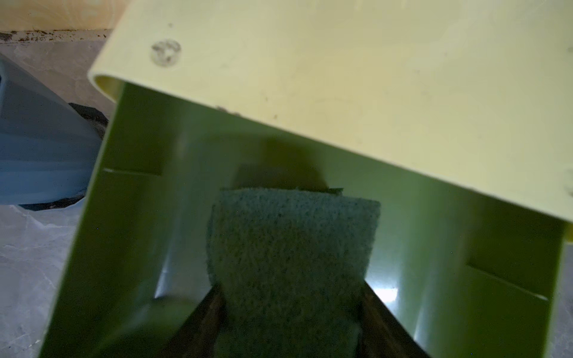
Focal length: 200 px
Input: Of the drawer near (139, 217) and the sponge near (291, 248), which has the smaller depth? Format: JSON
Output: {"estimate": "sponge"}
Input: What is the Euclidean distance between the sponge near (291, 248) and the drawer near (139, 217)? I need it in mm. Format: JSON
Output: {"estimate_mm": 88}
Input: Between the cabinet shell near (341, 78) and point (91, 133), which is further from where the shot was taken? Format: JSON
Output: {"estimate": "point (91, 133)"}
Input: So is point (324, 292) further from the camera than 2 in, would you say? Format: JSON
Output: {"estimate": true}
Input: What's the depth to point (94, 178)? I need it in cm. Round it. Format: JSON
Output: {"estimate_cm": 8}
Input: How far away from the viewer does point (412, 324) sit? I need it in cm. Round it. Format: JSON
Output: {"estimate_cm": 12}
